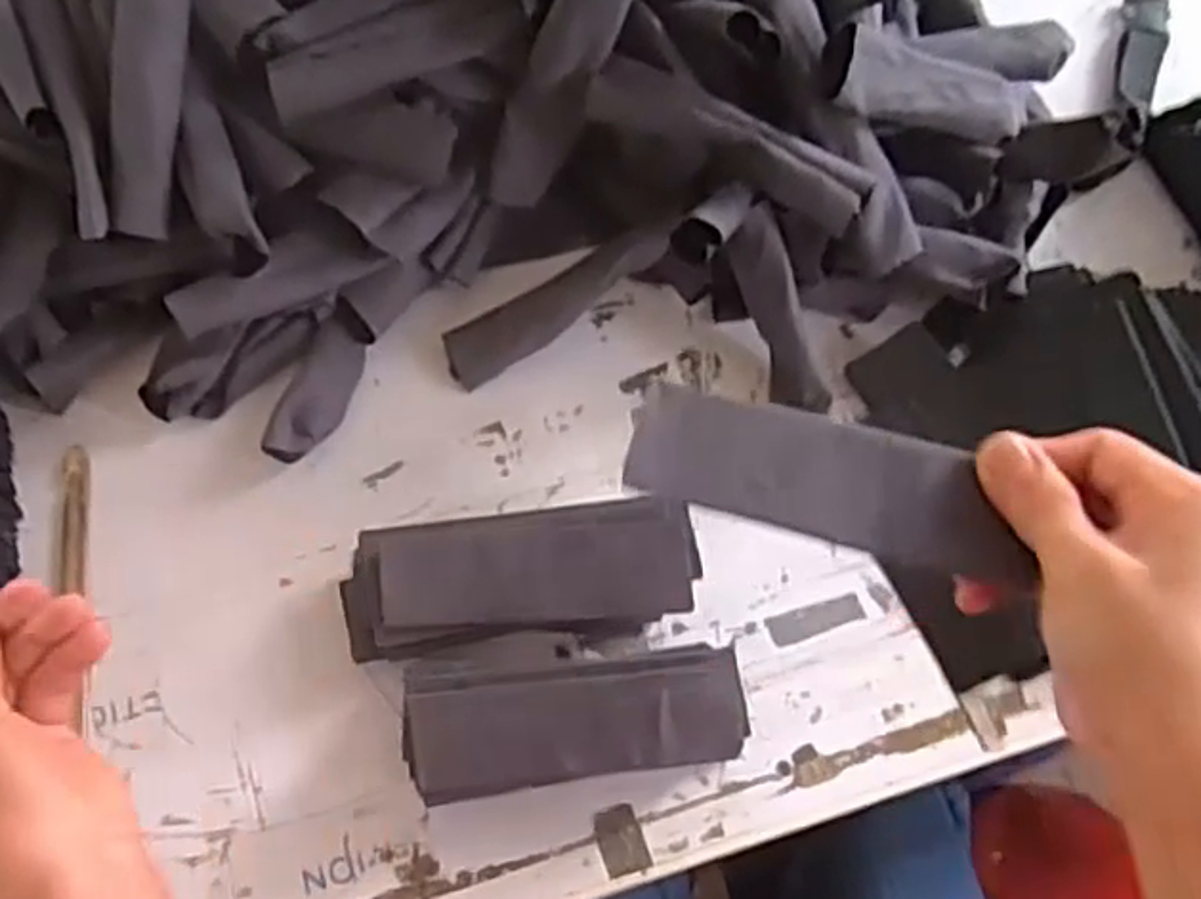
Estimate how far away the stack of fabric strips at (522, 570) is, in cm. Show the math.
Edges: (343, 600), (700, 554)
Actual span ~ 18.0 cm
Apparent span = sqrt((700 - 343)**2 + (600 - 554)**2) = 360 px
Focal length ~ 1110 px
Distance = focal length * actual span / apparent span = 1110 * 18.0 / 360 = 55.5 cm
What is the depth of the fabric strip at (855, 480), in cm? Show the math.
Edges: (625, 456), (1036, 566)
Actual span ~ 15.3 cm
Apparent span = sqrt((1036 - 625)**2 + (566 - 456)**2) = 425 px
Distance = focal length * actual span / apparent span = 1110 * 15.3 / 425 = 40.0 cm
